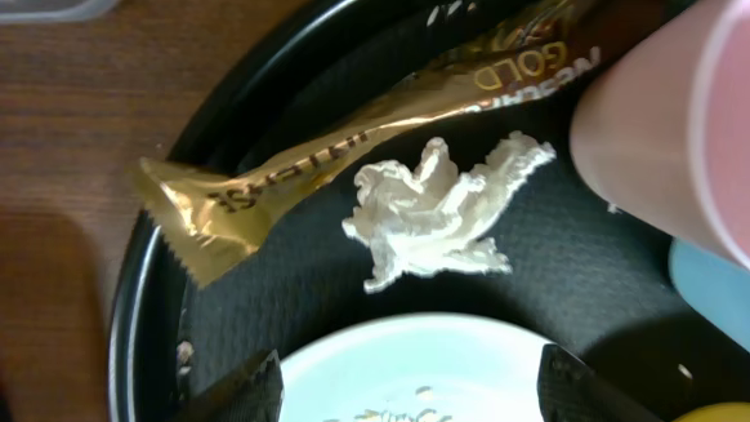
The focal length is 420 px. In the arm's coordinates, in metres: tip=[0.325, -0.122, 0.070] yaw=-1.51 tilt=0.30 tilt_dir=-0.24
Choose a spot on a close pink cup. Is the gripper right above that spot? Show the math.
Close pink cup: at (722, 116)
Spot straight below the gripper: (394, 272)
Error right in the image ~ 0.063 m
Error up in the image ~ 0.056 m
Image right, in the arm's axes = (cos(yaw), sin(yaw)) = (cos(-1.51), sin(-1.51)) = (0.061, -0.998)
Image up, in the arm's axes = (-sin(yaw), cos(yaw)) = (0.998, 0.061)
Move = error right * image right + error up * image up = 0.063 * (0.061, -0.998) + 0.056 * (0.998, 0.061) = (0.060, -0.059) m
New position = tip + move = (0.325, -0.122) + (0.060, -0.059) = (0.385, -0.181) m
Length of the move = sqrt(0.060**2 + (-0.059)**2) = 0.084 m
Lined up (within 0.02 m)? 0.084 >= 0.02, so no
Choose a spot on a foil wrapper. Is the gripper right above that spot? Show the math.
Foil wrapper: at (425, 106)
Spot straight below the gripper: (394, 272)
Error right in the image ~ 0.007 m
Error up in the image ~ 0.061 m
Image right, in the arm's axes = (cos(yaw), sin(yaw)) = (cos(-1.51), sin(-1.51)) = (0.061, -0.998)
Image up, in the arm's axes = (-sin(yaw), cos(yaw)) = (0.998, 0.061)
Move = error right * image right + error up * image up = 0.007 * (0.061, -0.998) + 0.061 * (0.998, 0.061) = (0.061, -0.003) m
New position = tip + move = (0.325, -0.122) + (0.061, -0.003) = (0.386, -0.125) m
Length of the move = sqrt(0.061**2 + (-0.003)**2) = 0.061 m
Lined up (within 0.02 m)? 0.061 >= 0.02, so no
